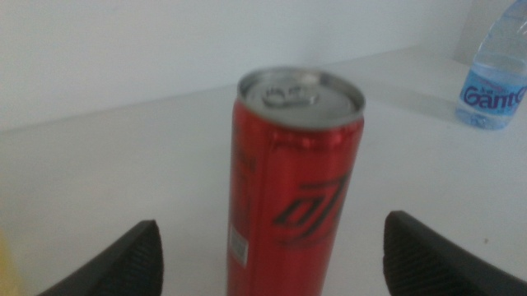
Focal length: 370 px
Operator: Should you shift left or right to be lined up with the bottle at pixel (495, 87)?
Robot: right
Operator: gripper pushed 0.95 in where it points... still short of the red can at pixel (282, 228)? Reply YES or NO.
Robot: YES
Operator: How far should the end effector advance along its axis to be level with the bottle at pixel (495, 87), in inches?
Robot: 11.7 in
